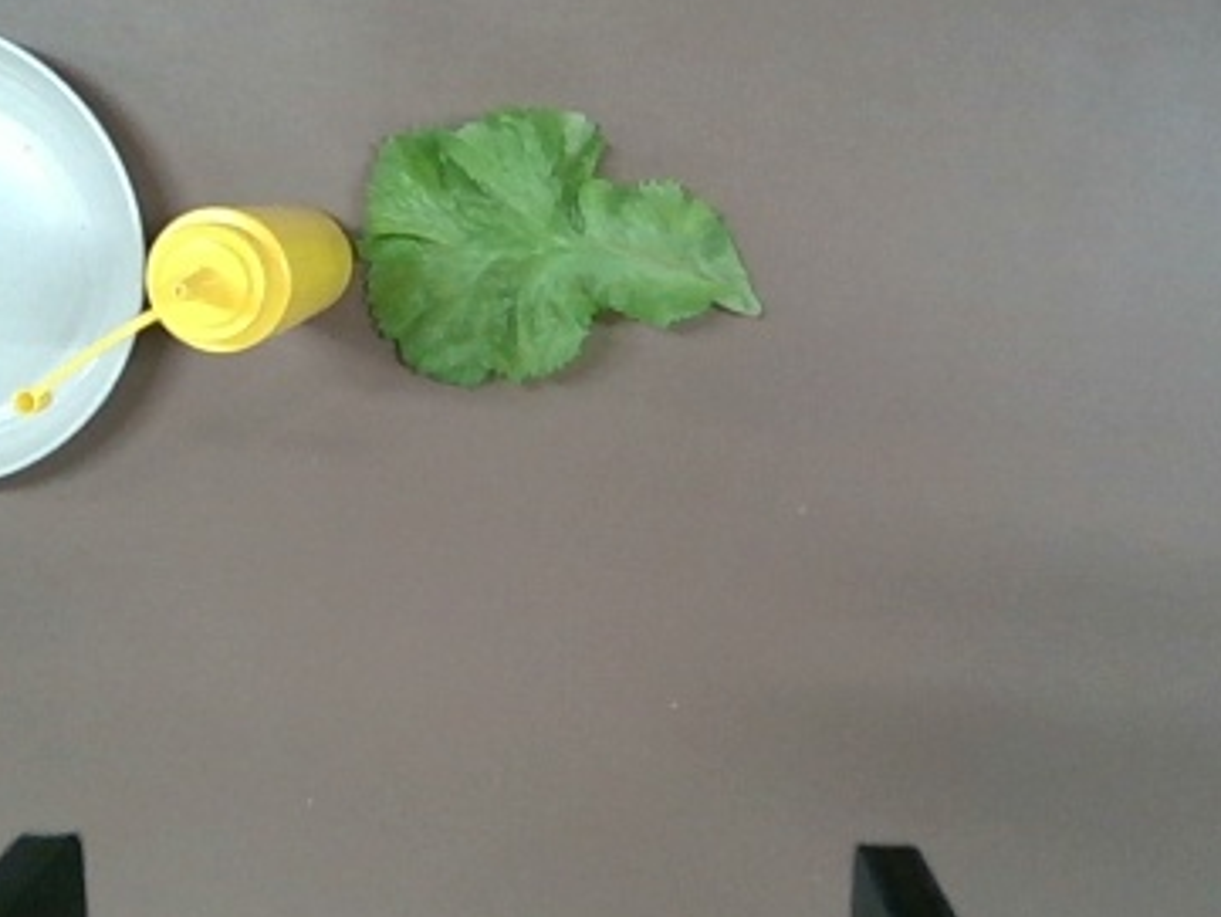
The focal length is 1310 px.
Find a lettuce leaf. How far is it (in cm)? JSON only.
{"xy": [502, 248], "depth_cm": 55.5}
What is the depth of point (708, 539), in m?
0.580
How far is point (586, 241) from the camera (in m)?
0.552
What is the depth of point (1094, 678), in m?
0.585
